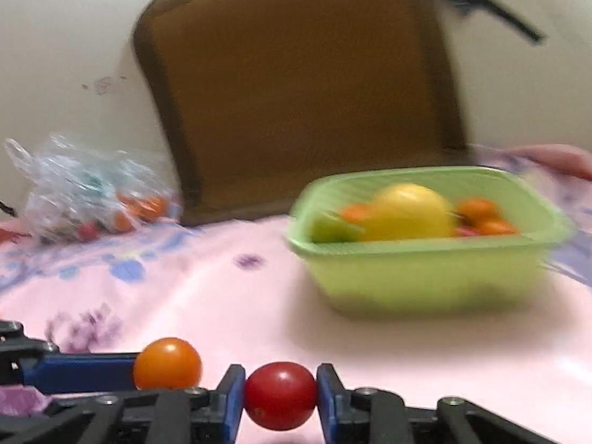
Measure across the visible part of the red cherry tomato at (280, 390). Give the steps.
Real size ≈ 2.4 cm
Opposite edges: (280, 361), (280, 430)
Size in the image = 430 − 361 = 69 px
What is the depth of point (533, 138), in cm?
40.7
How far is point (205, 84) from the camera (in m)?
0.478
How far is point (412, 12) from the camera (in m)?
0.364
